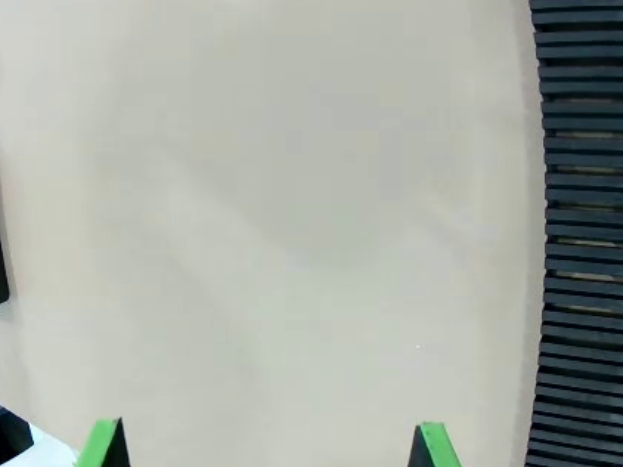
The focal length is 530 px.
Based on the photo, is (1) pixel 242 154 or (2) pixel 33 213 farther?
(2) pixel 33 213

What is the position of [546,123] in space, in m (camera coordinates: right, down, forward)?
(0.106, -0.051, 0.220)

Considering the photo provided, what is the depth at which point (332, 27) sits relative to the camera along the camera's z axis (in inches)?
11.40

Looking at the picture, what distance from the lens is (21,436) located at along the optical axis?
224.6 cm

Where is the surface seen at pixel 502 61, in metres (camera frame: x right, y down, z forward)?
(0.096, -0.087, 0.244)

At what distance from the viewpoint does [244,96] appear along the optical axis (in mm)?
331

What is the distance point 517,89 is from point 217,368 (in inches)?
11.33

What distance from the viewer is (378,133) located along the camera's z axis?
288 mm

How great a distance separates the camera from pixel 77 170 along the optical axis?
0.445m

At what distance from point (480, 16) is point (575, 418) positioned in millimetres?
205

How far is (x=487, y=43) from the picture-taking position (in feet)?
0.807

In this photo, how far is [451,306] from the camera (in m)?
0.283

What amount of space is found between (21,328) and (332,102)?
1.625 ft

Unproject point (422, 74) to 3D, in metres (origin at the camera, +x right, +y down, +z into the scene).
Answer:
(0.060, -0.084, 0.268)

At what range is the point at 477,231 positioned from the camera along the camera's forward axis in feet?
0.878

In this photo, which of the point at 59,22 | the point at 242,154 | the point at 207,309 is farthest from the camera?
the point at 59,22

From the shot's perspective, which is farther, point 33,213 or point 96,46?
point 33,213

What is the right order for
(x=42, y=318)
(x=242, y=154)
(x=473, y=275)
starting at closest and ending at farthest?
(x=473, y=275)
(x=242, y=154)
(x=42, y=318)

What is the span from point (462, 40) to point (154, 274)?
0.948 ft

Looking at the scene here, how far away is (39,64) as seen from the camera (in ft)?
1.489

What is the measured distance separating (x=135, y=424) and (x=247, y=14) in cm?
38.5

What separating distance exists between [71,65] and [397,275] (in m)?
0.340

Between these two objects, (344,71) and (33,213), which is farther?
(33,213)
